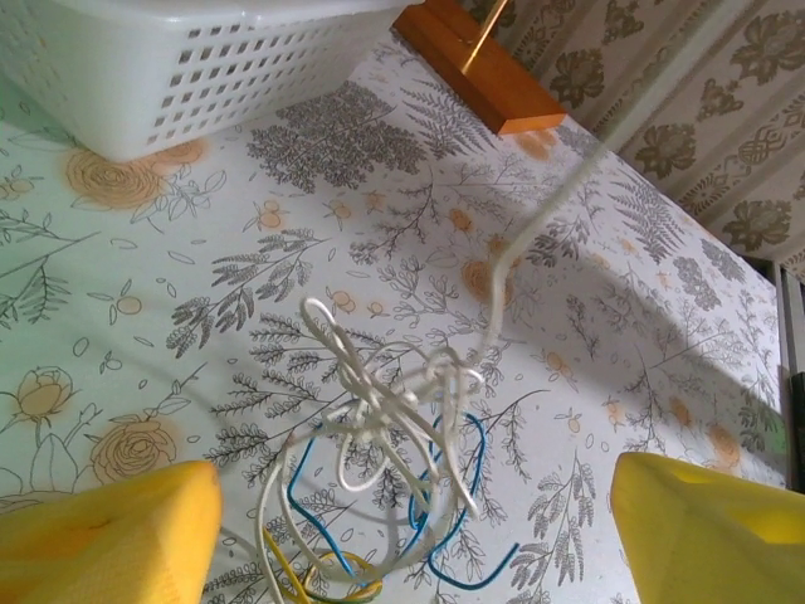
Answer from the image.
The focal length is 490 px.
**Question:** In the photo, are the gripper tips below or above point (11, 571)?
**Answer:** In the photo, the gripper tips are above point (11, 571).

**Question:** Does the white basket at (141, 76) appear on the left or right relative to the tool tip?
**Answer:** For alignment with the white basket, the direction of travel is left.

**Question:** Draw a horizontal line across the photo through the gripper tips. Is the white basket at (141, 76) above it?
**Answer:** Yes.

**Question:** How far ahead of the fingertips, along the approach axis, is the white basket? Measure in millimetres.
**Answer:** Ignoring sideways offset, the white basket is ahead of the fingertips along the gripper's axis by 139 millimetres.

